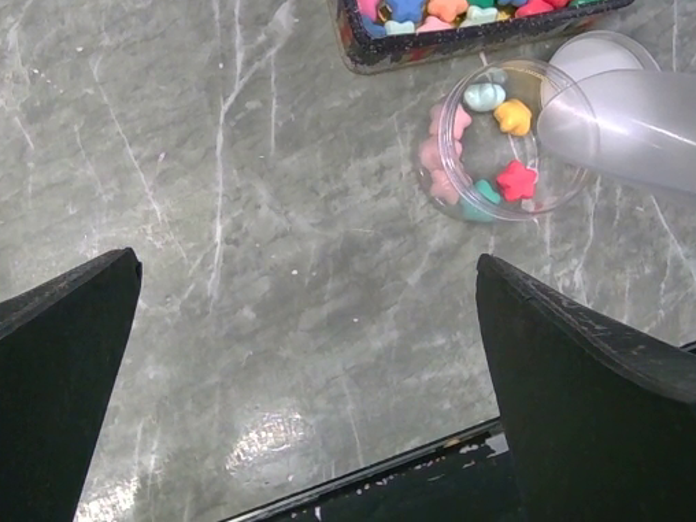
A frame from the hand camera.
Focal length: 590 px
| end effector lateral offset to the small jar at column 482, row 155 (cm; positive means right) | +10 |
| forward distance from the jaw tips along the approach axis to the small jar at column 482, row 155 (cm) | 17 |
| measured fingertip distance to the gold tin at column 462, row 36 (cm) | 21 |
